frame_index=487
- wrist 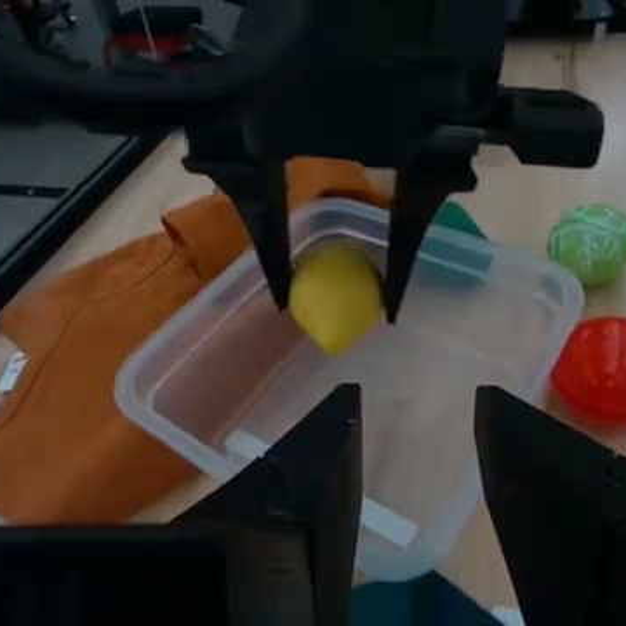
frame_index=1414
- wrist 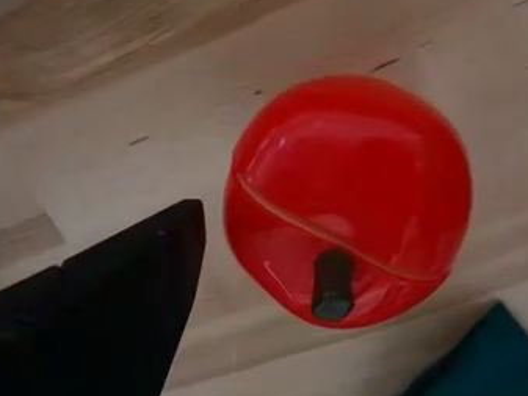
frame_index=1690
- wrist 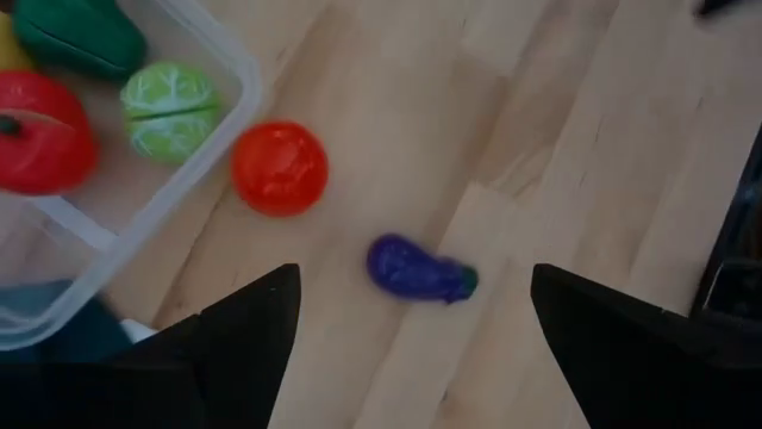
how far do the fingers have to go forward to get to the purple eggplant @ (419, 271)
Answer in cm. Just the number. 10.6
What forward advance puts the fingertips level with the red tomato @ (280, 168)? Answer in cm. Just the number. 10.3
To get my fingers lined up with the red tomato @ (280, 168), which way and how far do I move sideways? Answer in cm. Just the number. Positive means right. -6.5
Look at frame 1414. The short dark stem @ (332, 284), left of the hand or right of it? left
